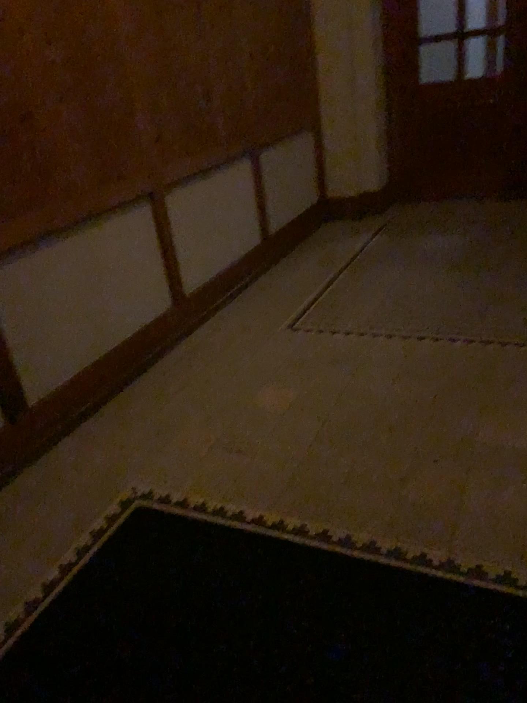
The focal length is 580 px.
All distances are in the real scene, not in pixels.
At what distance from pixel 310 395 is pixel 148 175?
1.45 meters

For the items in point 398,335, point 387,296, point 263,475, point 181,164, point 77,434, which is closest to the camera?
point 263,475

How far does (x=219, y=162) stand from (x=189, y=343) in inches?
48.9

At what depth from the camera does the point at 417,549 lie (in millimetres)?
1798

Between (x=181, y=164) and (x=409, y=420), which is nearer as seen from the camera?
(x=409, y=420)

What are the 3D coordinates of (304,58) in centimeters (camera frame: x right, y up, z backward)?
(35, 236, -482)

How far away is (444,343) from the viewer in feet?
9.78

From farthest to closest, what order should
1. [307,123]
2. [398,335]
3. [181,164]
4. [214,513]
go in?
[307,123]
[181,164]
[398,335]
[214,513]

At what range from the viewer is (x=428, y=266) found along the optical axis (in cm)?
399

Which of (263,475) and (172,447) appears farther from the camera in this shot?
(172,447)

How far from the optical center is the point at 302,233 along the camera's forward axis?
4.98 meters

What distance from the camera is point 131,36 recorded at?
112 inches

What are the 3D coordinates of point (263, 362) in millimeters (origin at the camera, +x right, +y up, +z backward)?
(7, -96, -3025)

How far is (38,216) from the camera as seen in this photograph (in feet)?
8.05

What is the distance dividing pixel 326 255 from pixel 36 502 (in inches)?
115

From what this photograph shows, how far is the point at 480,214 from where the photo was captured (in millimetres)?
4969

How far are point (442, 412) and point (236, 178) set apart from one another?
2.28 m

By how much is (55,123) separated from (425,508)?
2117 millimetres

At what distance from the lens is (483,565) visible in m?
1.71

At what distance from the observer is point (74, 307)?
2711 mm

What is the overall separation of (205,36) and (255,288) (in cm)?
157

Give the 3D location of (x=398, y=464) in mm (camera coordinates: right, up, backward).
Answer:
(507, -449, -2184)
